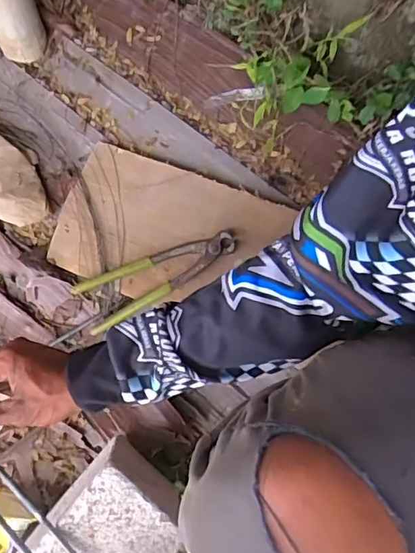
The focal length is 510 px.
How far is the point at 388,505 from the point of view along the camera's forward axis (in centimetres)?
24.8

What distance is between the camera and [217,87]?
2.304 ft

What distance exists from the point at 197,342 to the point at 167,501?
301 mm

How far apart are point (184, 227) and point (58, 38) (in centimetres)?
34.2

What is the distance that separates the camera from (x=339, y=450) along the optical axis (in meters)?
0.26

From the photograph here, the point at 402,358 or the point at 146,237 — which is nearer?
the point at 402,358

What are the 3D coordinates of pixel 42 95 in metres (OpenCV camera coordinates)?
(-0.237, -0.258, 0.711)

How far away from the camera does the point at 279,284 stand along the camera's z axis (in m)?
0.41

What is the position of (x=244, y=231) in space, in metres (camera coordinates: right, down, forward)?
(0.044, -0.059, 0.669)

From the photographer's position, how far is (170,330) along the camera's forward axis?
437 millimetres

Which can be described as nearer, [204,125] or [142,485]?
[142,485]

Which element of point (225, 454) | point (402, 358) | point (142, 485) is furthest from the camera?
point (142, 485)

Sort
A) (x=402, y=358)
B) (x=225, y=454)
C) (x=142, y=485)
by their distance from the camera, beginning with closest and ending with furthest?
(x=225, y=454)
(x=402, y=358)
(x=142, y=485)

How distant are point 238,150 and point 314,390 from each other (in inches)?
18.07

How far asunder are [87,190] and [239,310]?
1.187 feet

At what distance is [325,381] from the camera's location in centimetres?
32.1

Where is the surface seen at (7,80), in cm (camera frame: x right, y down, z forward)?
(-28.9, -28.2, 71.1)

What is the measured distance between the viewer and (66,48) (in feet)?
2.38

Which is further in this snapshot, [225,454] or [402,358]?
[402,358]

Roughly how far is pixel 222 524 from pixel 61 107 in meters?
0.62

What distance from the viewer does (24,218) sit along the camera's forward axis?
675 millimetres

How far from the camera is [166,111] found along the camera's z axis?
71.1cm

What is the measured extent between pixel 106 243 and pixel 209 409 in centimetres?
25.6
